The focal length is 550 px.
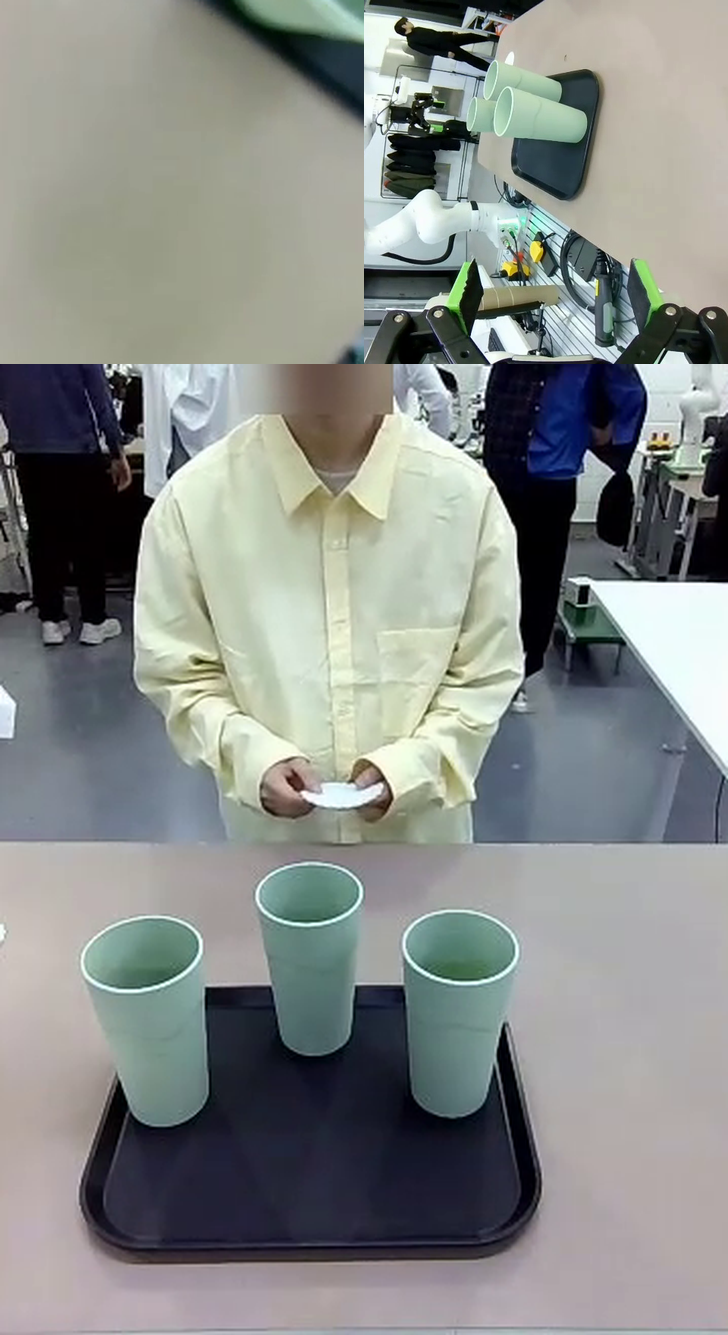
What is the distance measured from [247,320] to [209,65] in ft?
0.552

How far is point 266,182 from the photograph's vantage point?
1.107 feet

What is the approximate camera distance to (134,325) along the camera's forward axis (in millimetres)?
356

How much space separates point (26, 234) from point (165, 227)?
0.287 ft

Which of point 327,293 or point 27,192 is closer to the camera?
point 27,192

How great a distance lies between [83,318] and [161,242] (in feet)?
0.242

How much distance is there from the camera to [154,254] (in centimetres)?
34.4

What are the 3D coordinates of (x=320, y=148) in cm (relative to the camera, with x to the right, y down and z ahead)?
(8.6, -2.1, 33.5)

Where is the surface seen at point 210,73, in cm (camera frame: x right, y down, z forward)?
(1.7, -6.4, 31.8)

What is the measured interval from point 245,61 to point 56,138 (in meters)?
0.120

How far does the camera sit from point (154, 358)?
0.363 meters

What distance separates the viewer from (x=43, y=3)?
0.299 metres

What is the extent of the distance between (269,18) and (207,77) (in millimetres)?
58

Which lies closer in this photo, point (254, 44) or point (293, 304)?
point (254, 44)

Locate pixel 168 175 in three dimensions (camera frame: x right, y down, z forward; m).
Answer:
(-0.008, -0.004, 0.332)

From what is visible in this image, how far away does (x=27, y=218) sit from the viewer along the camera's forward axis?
332mm

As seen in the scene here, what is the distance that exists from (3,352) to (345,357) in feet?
1.059

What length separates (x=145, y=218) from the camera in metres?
0.338

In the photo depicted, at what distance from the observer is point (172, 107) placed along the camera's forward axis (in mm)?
322

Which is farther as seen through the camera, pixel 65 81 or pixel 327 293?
pixel 327 293

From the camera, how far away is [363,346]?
50.8 cm
